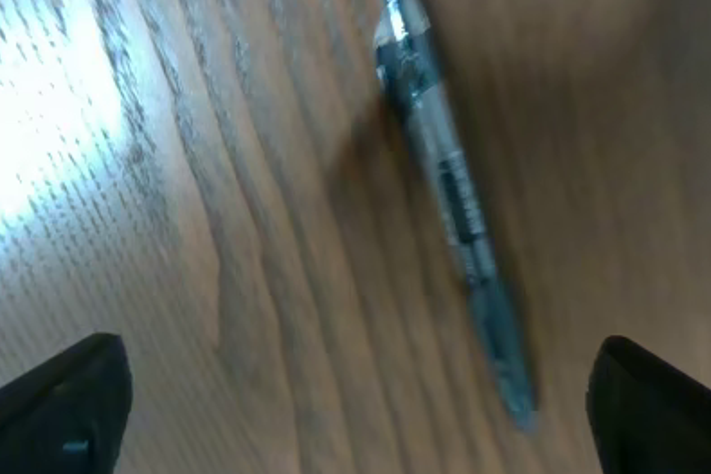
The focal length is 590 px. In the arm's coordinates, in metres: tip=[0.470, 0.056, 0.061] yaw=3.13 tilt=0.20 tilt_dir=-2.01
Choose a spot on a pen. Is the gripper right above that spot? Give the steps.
Pen: at (409, 74)
Spot straight below the gripper: (330, 213)
Error right in the picture ≈ 0.021 m
Error up in the picture ≈ 0.038 m
Picture right, in the arm's axes = (cos(yaw), sin(yaw)) = (cos(3.13), sin(3.13)) = (-1.000, 0.012)
Picture up, in the arm's axes = (-sin(yaw), cos(yaw)) = (-0.012, -1.000)
Move = error right * picture right + error up * picture up = 0.021 * (-1.000, 0.012) + 0.038 * (-0.012, -1.000) = (-0.021, -0.038) m
New position = tip + move = (0.470, 0.056) + (-0.021, -0.038) = (0.449, 0.018) m
Distance to move = sqrt((-0.021)^2 + (-0.038)^2) = 0.043 m
Lined up (within 0.02 m)? 0.043 >= 0.02, so no
